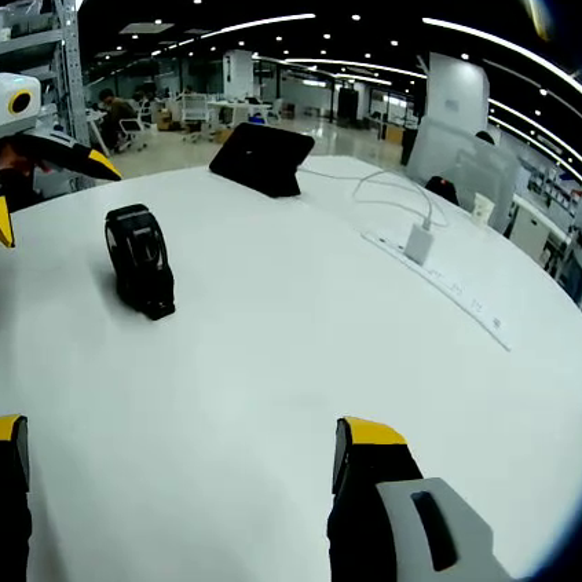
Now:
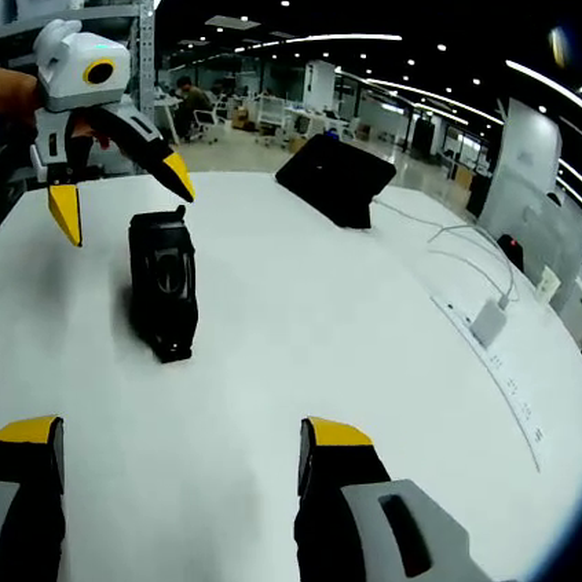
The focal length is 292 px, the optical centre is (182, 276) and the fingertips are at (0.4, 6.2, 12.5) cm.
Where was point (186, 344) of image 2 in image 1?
[170, 301]
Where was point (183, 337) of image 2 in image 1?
[166, 296]
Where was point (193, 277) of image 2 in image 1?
[164, 249]
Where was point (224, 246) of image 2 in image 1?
[175, 242]
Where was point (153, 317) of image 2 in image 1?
[140, 284]
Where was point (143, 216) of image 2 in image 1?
[117, 211]
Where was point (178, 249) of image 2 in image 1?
[150, 228]
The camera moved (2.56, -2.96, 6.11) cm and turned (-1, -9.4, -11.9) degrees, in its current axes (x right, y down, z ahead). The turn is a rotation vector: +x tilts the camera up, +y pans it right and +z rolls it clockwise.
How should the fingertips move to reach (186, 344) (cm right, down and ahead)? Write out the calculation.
In image 1: (170, 301)
Lens distortion: small
Without the rotation = (170, 301) rotated by (1, 9.4, 11.9) degrees = (213, 298)
Parallax in y = 298 − 344 = -46 px
Pixels from centre = 298 − 276 = 22 px
Depth = (focal length × move down − pixels from centre × move ahead) ÷ parallax = (292 × (-2.96) − 22 × 6.11) ÷ (-46) = (-864.32 − 134.42) ÷ (-46) = -998.74 ÷ (-46) = 21.7 cm
Right of the camera = (x − centre x) × depth ÷ focal length = (186 − 182) × 21.7 ÷ 292 = 0.3 cm
Down from the camera = (y − centre y) × depth ÷ focal length = (344 − 276) × 21.7 ÷ 292 = 5.1 cm
Offset = (right, down, depth) − fingertips = (0.3, 5.1, 21.7) − (0.4, 6.2, 12.5) = (-0.1, -1.1, 9.2) cm
If I closed now, would that point be between the fingertips? no
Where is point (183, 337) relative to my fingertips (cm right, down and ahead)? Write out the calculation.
In image 1: (166, 296)
Lens distortion: small
Without the rotation = (166, 296) rotated by (1, 9.4, 11.9) degrees = (210, 292)
Parallax in y = 292 − 337 = -45 px
Pixels from centre = 292 − 276 = 16 px
Depth = (focal length × move down − pixels from centre × move ahead) ÷ parallax = (292 × (-2.96) − 16 × 6.11) ÷ (-45) = (-864.32 − 97.76) ÷ (-45) = -962.08 ÷ (-45) = 21.4 cm
Right of the camera = (x − centre x) × depth ÷ focal length = (183 − 182) × 21.4 ÷ 292 = 0.1 cm
Down from the camera = (y − centre y) × depth ÷ focal length = (337 − 276) × 21.4 ÷ 292 = 4.5 cm
Offset = (right, down, depth) − fingertips = (0.1, 4.5, 21.4) − (0.4, 6.2, 12.5) = (-0.3, -1.7, 8.9) cm
If I closed now, would that point be between the fingertips? no
